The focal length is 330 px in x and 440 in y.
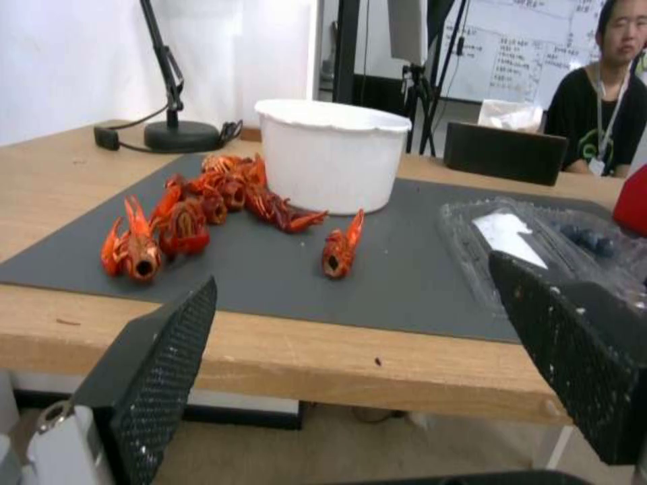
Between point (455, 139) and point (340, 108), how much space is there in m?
0.292

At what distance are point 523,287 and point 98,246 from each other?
1.149 feet

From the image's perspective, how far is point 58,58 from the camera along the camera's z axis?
0.770m

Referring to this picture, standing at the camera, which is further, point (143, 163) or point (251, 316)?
point (143, 163)

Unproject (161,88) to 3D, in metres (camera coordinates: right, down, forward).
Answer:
(-0.394, -0.289, 0.798)

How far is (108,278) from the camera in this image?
0.903 feet

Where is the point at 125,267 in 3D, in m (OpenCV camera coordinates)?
(-0.154, 0.012, 0.255)

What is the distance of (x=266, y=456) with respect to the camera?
3.414 ft

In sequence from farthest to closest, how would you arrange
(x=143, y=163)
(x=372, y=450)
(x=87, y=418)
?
(x=372, y=450) > (x=143, y=163) > (x=87, y=418)

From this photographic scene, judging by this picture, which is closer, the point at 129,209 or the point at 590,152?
the point at 129,209

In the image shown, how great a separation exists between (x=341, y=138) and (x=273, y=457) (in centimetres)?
90.9

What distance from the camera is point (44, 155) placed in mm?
530

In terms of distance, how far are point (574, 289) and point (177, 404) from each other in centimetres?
11.0

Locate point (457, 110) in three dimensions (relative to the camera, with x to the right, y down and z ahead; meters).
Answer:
(1.034, -0.776, 2.500)

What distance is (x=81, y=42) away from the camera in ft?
2.495

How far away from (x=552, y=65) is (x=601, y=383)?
2.921 metres

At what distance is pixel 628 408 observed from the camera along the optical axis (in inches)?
2.64

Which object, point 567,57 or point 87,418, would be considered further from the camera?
point 567,57

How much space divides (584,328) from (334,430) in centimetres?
115.7

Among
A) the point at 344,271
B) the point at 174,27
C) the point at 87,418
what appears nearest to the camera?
the point at 87,418

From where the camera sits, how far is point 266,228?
38.0 cm

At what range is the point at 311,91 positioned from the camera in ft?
2.534

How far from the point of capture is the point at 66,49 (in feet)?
2.507
